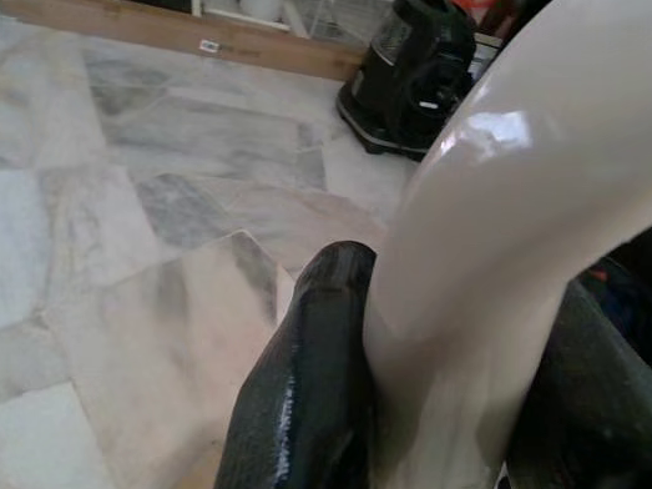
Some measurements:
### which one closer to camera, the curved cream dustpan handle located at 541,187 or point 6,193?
the curved cream dustpan handle located at 541,187

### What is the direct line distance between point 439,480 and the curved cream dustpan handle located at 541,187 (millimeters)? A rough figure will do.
44 millimetres

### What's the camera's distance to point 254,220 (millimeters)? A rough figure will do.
1166 millimetres

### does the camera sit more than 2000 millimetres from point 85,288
no

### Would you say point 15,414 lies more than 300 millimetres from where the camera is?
yes

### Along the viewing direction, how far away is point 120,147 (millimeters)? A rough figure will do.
1170 millimetres

